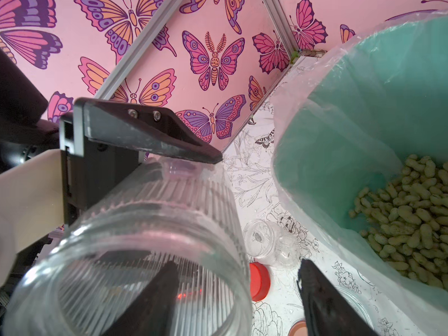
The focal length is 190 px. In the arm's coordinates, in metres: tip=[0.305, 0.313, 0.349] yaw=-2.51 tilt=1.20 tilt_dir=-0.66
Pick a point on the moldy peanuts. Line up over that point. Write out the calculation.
Moldy peanuts: at (433, 221)
Spot straight below the gripper: (358, 305)
Gap right in the picture ≈ 0.136 m
Gap up in the picture ≈ 0.090 m
Picture right, in the arm's axes = (cos(yaw), sin(yaw)) = (cos(-2.51), sin(-2.51)) = (-0.807, -0.590)
Picture up, in the arm's axes = (-sin(yaw), cos(yaw)) = (0.590, -0.807)
Move = gap right × picture right + gap up × picture up = 0.136 × (-0.807, -0.590) + 0.090 × (0.590, -0.807) = (-0.057, -0.153) m
Target = tip + move = (0.305, 0.313) + (-0.057, -0.153) = (0.248, 0.160) m
Distance to move = √((-0.057)² + (-0.153)²) = 0.163 m
Lined up already (within 0.02 m)? 0.163 ≥ 0.02, so no
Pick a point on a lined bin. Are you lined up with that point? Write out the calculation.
Lined bin: at (381, 102)
Spot straight below the gripper: (358, 305)
Gap right in the picture ≈ 0.126 m
Gap up in the picture ≈ 0.199 m
Picture right, in the arm's axes = (cos(yaw), sin(yaw)) = (cos(-2.51), sin(-2.51)) = (-0.807, -0.590)
Picture up, in the arm's axes = (-sin(yaw), cos(yaw)) = (0.590, -0.807)
Move = gap right × picture right + gap up × picture up = 0.126 × (-0.807, -0.590) + 0.199 × (0.590, -0.807) = (0.016, -0.235) m
Target = tip + move = (0.305, 0.313) + (0.016, -0.235) = (0.321, 0.078) m
Distance to move = √(0.016² + (-0.235)²) = 0.236 m
Lined up (within 0.02 m)? 0.236 ≥ 0.02, so no
